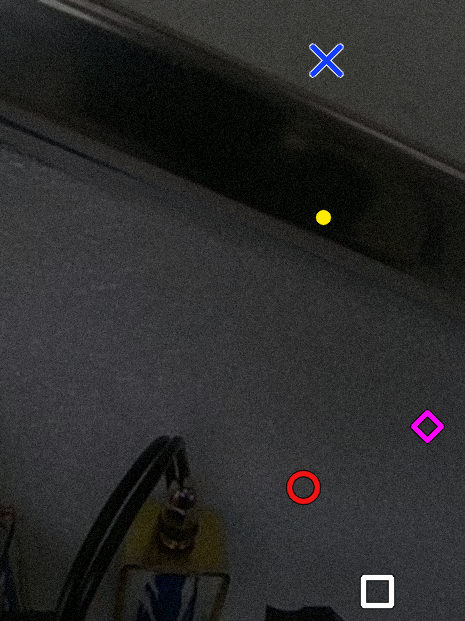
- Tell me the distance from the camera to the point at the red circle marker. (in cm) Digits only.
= 11.4
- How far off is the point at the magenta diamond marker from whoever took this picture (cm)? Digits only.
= 11.3
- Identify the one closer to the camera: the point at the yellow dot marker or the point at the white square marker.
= point at the yellow dot marker
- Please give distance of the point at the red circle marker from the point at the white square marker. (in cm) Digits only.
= 2.6
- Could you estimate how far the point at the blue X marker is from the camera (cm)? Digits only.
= 9.4
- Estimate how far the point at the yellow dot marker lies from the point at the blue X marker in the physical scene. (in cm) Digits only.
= 2.8
